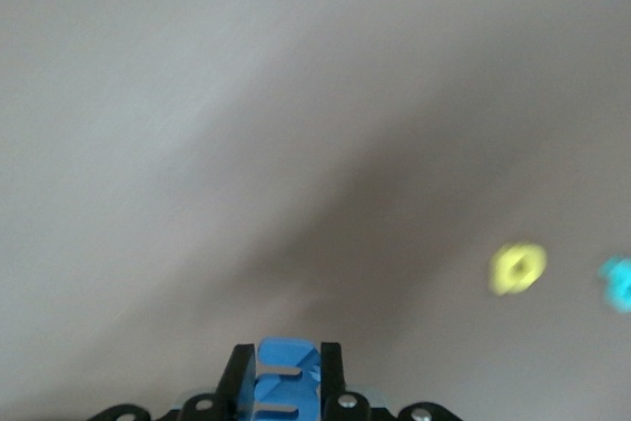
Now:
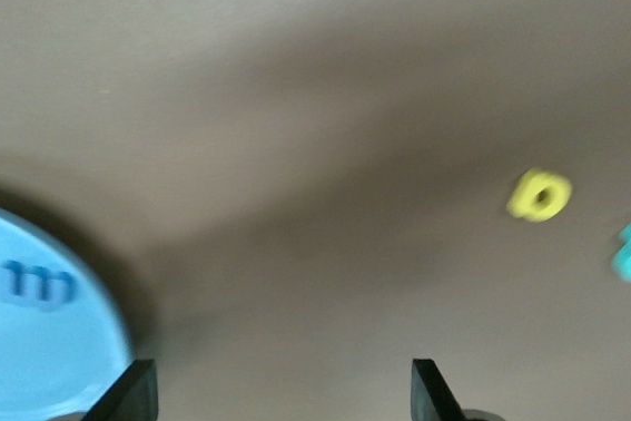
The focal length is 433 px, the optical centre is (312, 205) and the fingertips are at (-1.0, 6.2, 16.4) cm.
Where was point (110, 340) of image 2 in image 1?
out of view
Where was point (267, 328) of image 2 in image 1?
out of view
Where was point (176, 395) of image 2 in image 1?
out of view
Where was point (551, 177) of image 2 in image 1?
[523, 247]
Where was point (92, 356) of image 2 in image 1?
out of view
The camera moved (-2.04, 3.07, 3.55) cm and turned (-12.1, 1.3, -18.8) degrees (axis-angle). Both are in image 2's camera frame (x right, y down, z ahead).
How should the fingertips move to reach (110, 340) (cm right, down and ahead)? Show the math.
Same point in image 1: out of view, so can't triangulate
Depth ≈ 24.5 cm
Right of the camera ≈ -11.6 cm
Down from the camera ≈ 7.7 cm
Offset = (right, down, depth) − fingertips = (-11.6, 7.7, 24.5) − (-1.0, 6.2, 16.4) = (-10.6, 1.5, 8.1) cm
Between the fingers? no
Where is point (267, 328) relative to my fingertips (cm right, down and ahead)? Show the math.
Same point in image 1: out of view, so can't triangulate
Depth ≈ 26.8 cm
Right of the camera = (x − centre x) × depth ÷ focal length = (267 − 312) × 26.8 ÷ 433 = -2.8 cm
Down from the camera = (y − centre y) × depth ÷ focal length = (328 − 205) × 26.8 ÷ 433 = 7.6 cm
Offset = (right, down, depth) − fingertips = (-2.8, 7.6, 26.8) − (-1.0, 6.2, 16.4) = (-1.8, 1.4, 10.4) cm
Between the fingers? no
